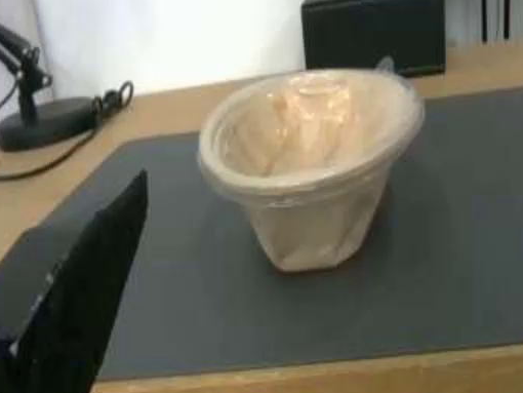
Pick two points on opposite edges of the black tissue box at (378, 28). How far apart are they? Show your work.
Actual size ≈ 19.2 cm
Edges: (303, 32), (444, 26)
Apparent size = √((444 - 303)² + (32 - 26)²) = 141 px
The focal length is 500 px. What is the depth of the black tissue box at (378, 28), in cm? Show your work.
Depth = focal length · actual size / apparent size = 500 · 19.2 / 141 = 68.1 cm
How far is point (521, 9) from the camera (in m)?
2.871
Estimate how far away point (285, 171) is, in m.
0.391
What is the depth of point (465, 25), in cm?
296.0
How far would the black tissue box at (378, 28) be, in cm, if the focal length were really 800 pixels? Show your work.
Depth = focal length · actual size / apparent size = 800 · 19.2 / 141 = 108.9 cm
